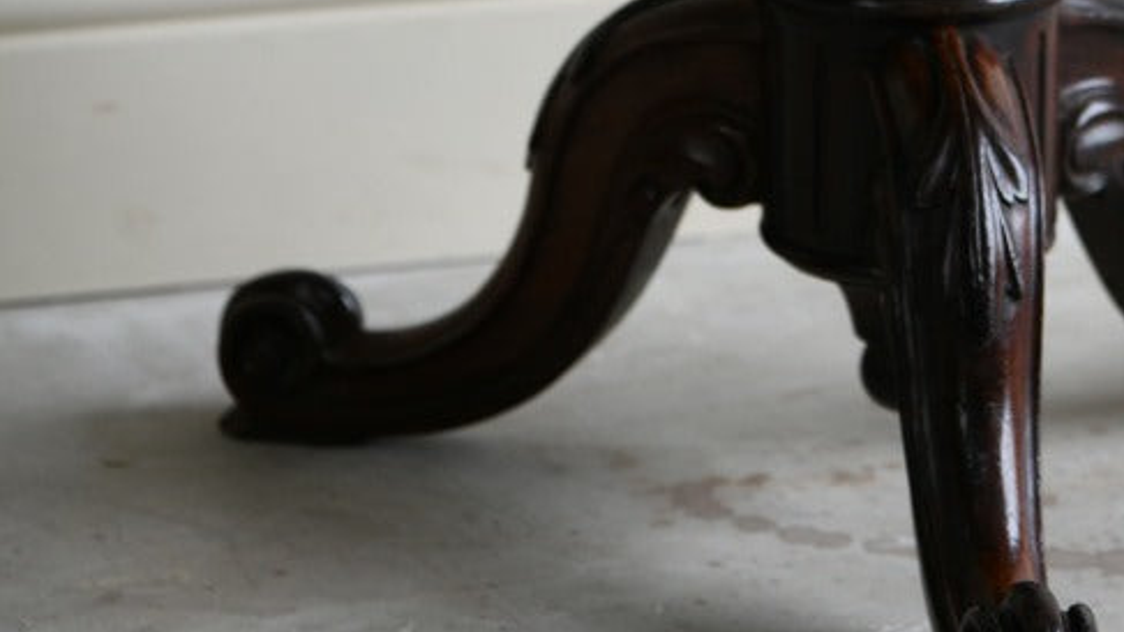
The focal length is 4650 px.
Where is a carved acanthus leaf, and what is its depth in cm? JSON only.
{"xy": [975, 178], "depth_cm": 149.5}
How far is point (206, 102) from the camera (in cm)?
179.9
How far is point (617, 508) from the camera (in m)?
1.63
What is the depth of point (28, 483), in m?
1.64
